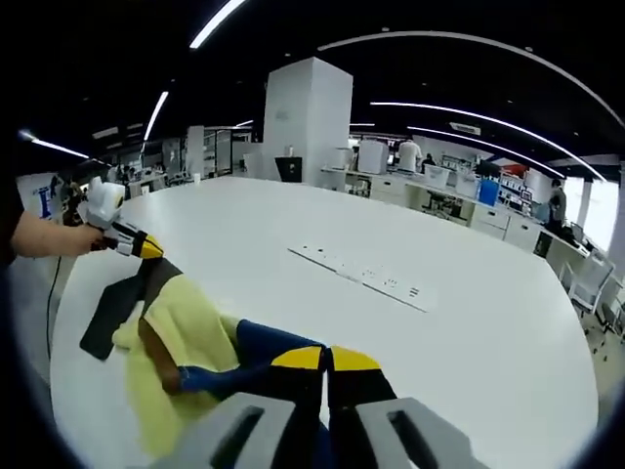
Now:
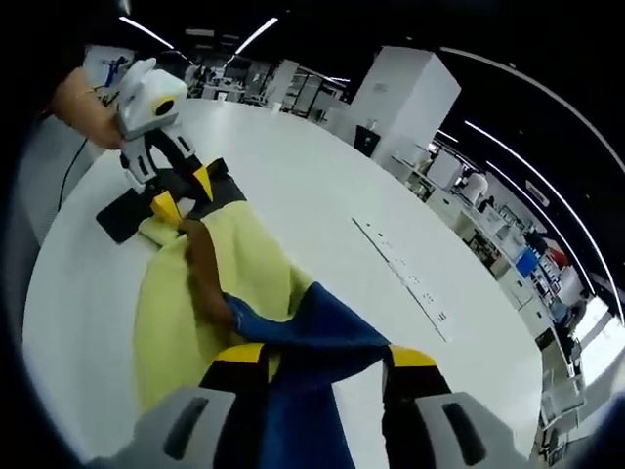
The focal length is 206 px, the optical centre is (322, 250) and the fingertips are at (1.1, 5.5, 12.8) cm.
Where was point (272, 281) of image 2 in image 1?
[213, 338]
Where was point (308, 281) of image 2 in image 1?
[235, 324]
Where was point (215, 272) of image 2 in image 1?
[166, 354]
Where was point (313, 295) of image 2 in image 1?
[241, 334]
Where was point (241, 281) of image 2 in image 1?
[191, 351]
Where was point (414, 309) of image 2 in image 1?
[378, 299]
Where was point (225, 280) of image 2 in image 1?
[177, 357]
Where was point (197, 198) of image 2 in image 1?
[144, 298]
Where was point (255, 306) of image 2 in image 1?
[209, 365]
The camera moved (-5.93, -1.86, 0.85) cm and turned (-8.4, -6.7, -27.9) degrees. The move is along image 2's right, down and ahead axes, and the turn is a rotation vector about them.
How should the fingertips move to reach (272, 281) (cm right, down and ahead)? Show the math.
Same point in image 1: (213, 338)
Lens distortion: too large to triangulate
Depth ≈ 16.8 cm
Right of the camera ≈ -4.2 cm
Down from the camera ≈ 2.7 cm
From the fingertips = (right, down, depth) − fingertips = (-4.2, 2.7, 16.8) − (1.1, 5.5, 12.8) = (-5.3, -2.8, 4.0) cm
Would the fingertips close on that exact spot? no
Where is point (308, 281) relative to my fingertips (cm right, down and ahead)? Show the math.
Same point in image 1: (235, 324)
Lens distortion: too large to triangulate
Depth ≈ 17.3 cm
Right of the camera = (x − centre x) × depth ÷ focal length = (308 − 322) × 17.3 ÷ 206 = -1.2 cm
Down from the camera = (y − centre y) × depth ÷ focal length = (281 − 250) × 17.3 ÷ 206 = 2.6 cm
From the fingertips = (right, down, depth) − fingertips = (-1.2, 2.6, 17.3) − (1.1, 5.5, 12.8) = (-2.3, -2.9, 4.5) cm
Would the fingertips close on that exact spot? no
